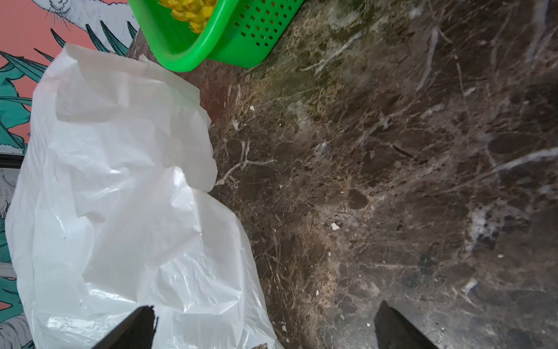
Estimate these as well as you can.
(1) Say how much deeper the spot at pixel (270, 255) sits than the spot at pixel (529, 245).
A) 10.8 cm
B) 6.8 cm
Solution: A
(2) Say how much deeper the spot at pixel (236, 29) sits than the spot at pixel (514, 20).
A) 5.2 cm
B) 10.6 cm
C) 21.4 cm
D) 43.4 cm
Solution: A
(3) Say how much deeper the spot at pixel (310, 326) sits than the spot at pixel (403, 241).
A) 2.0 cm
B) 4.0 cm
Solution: B
